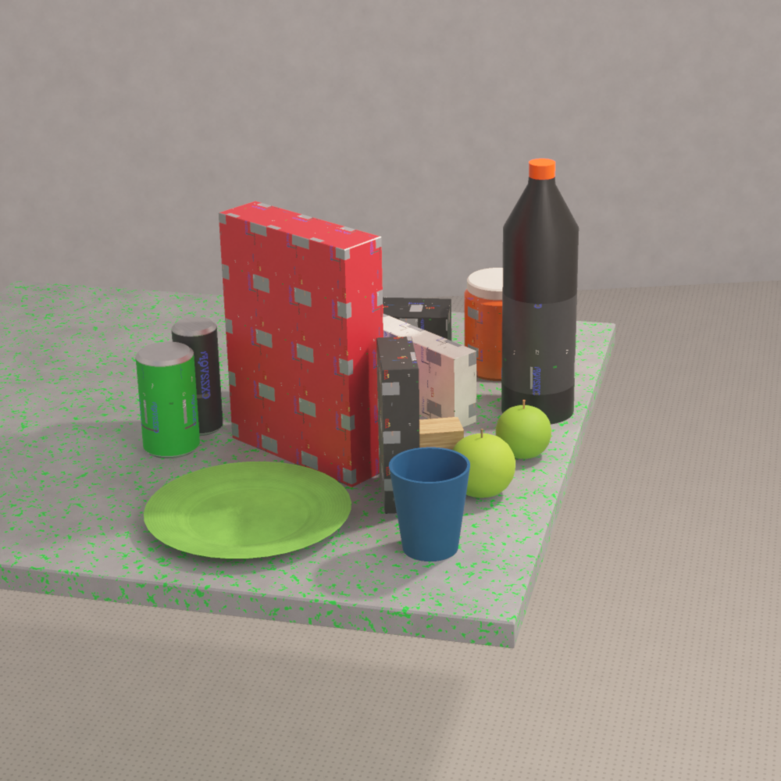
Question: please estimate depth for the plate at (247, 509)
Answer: 1.84 m.

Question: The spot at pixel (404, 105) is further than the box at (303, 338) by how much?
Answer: 2.45 m.

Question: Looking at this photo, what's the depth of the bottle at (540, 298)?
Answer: 1.97 m.

